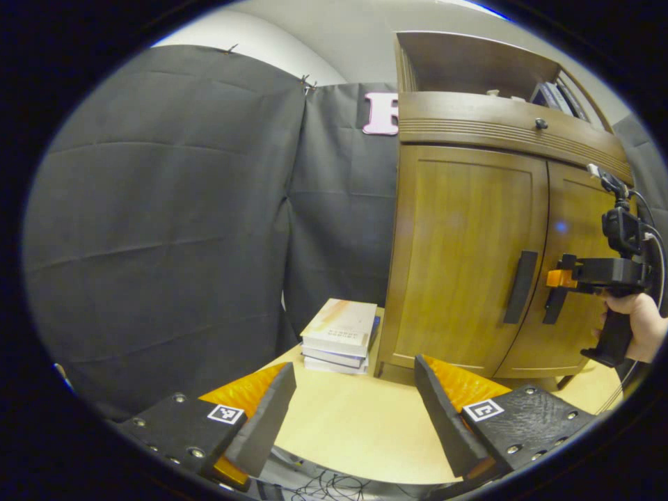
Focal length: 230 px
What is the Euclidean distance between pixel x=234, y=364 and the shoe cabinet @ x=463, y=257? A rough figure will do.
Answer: 1.34 m.
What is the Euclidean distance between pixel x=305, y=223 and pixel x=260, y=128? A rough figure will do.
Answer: 0.70 m.
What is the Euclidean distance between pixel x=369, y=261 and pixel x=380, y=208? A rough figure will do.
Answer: 0.35 m.
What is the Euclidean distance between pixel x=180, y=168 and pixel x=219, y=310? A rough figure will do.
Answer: 0.81 m.
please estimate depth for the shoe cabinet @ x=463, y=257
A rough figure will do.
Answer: 0.34 m.
